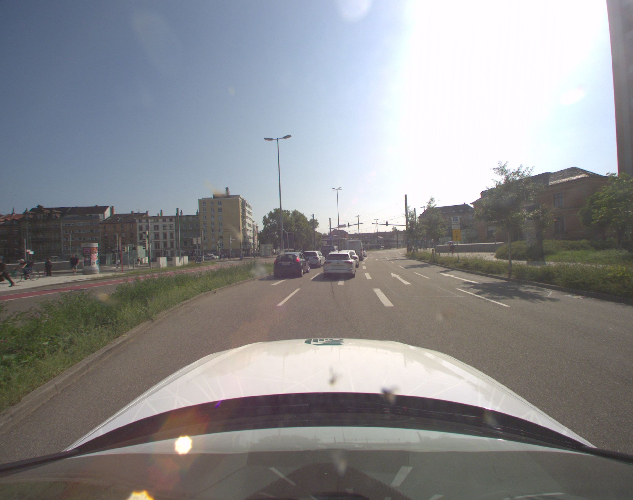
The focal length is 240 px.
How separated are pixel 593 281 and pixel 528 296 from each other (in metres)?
1.88

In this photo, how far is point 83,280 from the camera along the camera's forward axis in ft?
53.9

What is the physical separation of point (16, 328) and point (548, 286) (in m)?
14.4

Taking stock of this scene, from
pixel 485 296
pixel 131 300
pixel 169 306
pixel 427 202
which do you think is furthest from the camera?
pixel 427 202

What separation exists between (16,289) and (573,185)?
65.4 m

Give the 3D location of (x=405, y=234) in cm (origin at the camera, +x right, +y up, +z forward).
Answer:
(1247, 208, 3496)

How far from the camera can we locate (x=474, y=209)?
12.8 meters

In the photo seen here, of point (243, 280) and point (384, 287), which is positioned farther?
point (243, 280)

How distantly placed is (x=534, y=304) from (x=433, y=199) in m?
19.1

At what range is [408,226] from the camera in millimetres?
35255

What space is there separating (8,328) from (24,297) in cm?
857

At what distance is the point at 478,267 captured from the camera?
542 inches

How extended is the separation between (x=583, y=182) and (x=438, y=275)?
4516 centimetres

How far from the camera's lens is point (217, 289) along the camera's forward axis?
29.1 feet

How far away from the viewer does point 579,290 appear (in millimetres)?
7358

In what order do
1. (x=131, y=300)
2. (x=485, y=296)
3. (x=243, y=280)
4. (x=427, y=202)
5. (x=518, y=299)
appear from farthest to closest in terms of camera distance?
(x=427, y=202), (x=243, y=280), (x=485, y=296), (x=518, y=299), (x=131, y=300)

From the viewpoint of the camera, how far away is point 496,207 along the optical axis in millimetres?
11380

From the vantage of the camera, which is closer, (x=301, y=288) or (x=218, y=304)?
(x=218, y=304)

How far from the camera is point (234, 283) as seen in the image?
416 inches

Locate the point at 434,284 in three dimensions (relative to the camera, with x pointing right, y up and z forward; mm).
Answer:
(4682, -1473, 9799)

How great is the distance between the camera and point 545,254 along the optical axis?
57.2 feet

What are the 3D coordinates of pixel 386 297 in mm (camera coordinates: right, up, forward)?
(2061, -1509, 7388)

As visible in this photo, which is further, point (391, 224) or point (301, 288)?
point (391, 224)
